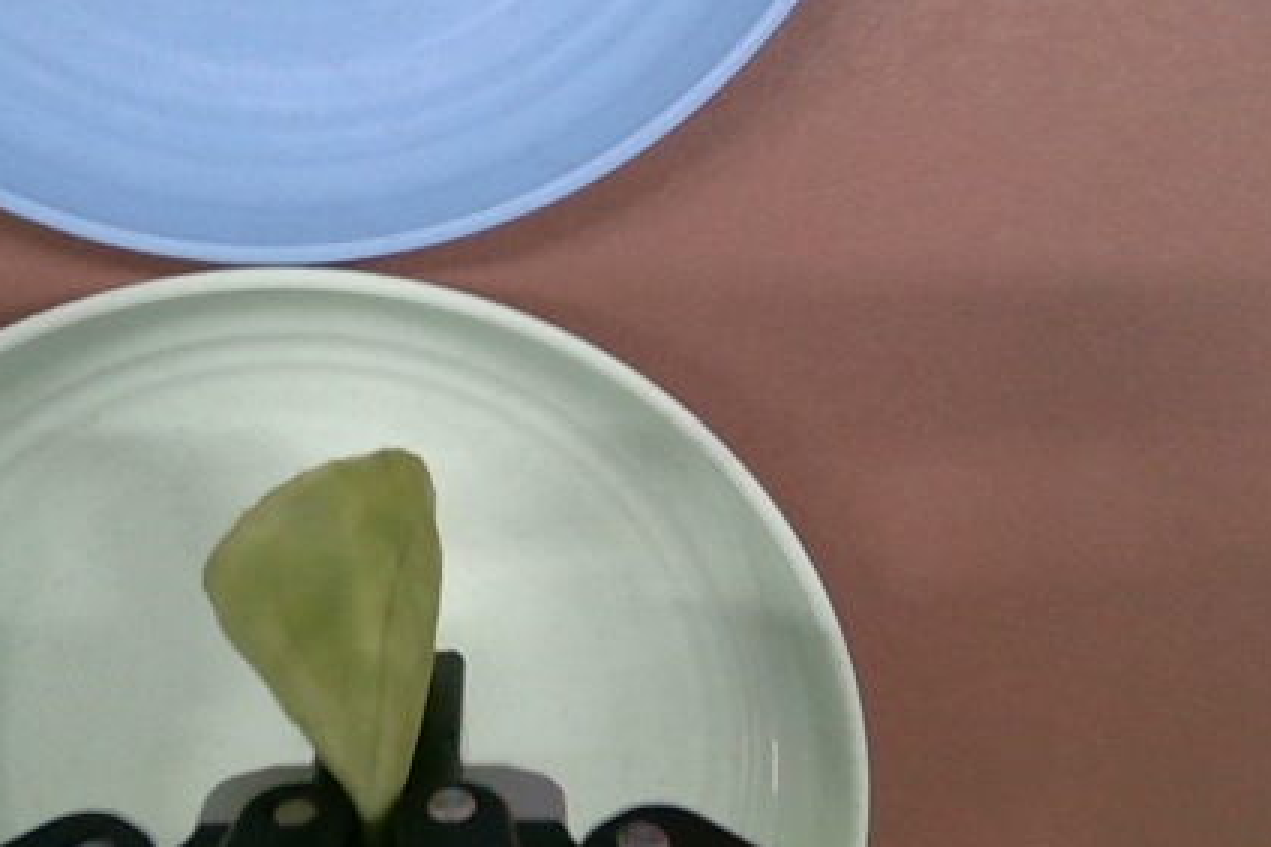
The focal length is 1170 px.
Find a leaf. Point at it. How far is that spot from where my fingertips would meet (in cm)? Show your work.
Where the fingertips would meet: at (402, 707), depth ≈ 16.4 cm
Leaf: at (323, 581), depth ≈ 13.3 cm
Ahead = object depth - fingertip depth = 13.3 - 16.4 = -3.1 cm
Right of the fingertips ≈ -0.7 cm
Down from the fingertips ≈ -2.6 cm
Total distance = √(ahead² + right² + down²) = √((-3.1)² + (-0.7)² + (-2.6)²) = 4.1 cm
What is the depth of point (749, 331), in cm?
20.9
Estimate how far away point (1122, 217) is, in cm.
21.2
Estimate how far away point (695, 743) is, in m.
0.210
